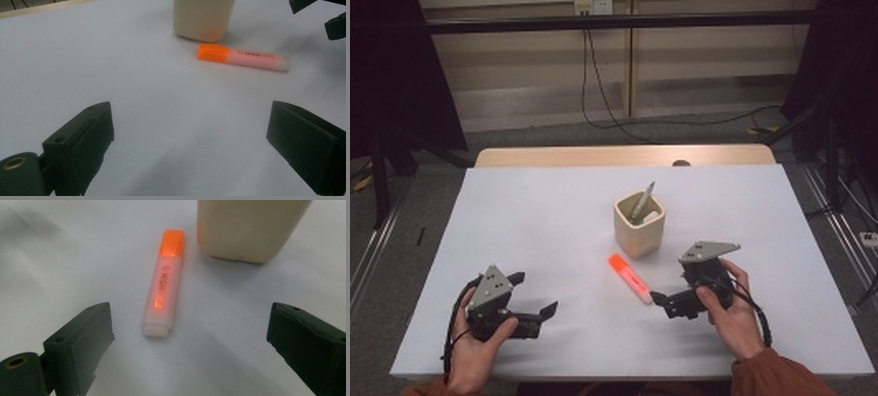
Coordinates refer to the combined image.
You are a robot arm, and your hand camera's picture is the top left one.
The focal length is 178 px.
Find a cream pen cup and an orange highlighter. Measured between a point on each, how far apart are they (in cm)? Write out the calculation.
Cream pen cup: at (203, 19), depth: about 24.2 cm
Orange highlighter: at (243, 57), depth: about 23.1 cm
Gap across the image: about 7.4 cm
Depth gap = 24.2 - 23.1 = 1.1 cm
Distance = sqrt(gap across the image^2 + depth gap^2) = sqrt(7.4^2 + 1.1^2) = 7.5 cm
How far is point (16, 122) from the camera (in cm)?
16.3
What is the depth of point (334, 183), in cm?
6.1
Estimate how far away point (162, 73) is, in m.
0.22
